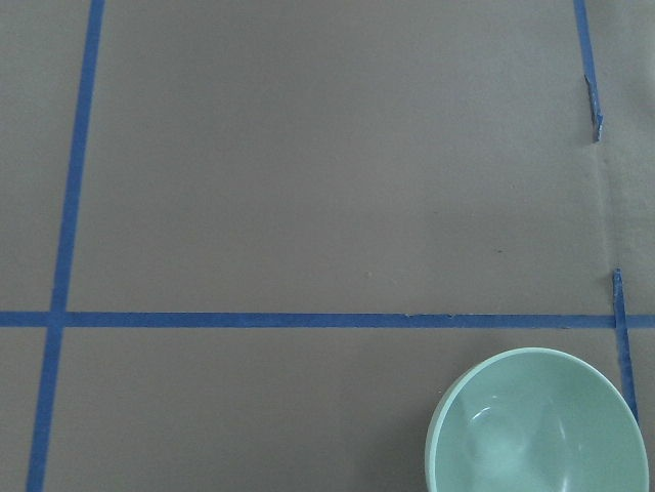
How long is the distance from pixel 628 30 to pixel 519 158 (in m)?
0.17

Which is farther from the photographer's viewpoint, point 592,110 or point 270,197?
point 592,110

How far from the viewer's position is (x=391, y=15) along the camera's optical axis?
393 mm

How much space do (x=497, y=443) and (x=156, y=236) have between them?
27.7 cm

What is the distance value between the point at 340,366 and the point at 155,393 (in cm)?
12.3

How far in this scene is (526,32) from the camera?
1.335ft

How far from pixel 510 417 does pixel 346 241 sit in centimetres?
17.0

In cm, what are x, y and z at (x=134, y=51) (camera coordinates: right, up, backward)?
(-14.6, 14.8, -35.8)

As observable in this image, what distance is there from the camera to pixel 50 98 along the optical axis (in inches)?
13.45

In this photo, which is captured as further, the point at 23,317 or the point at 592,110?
the point at 592,110

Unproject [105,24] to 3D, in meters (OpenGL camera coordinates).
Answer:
(-0.168, 0.170, -0.359)

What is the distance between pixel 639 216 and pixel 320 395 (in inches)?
11.47

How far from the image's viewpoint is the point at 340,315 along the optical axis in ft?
1.10

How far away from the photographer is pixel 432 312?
346 millimetres

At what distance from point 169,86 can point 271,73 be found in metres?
0.08

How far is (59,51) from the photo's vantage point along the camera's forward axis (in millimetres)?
350

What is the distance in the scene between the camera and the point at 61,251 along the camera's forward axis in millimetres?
321

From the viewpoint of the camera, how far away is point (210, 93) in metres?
0.36

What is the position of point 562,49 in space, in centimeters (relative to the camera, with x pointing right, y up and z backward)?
(20.1, 17.1, -40.8)

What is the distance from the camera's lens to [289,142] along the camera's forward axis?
358 mm

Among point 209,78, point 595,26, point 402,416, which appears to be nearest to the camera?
point 402,416

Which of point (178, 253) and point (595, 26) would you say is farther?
point (595, 26)

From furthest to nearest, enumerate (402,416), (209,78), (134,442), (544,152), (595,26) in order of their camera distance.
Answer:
1. (595,26)
2. (544,152)
3. (209,78)
4. (402,416)
5. (134,442)
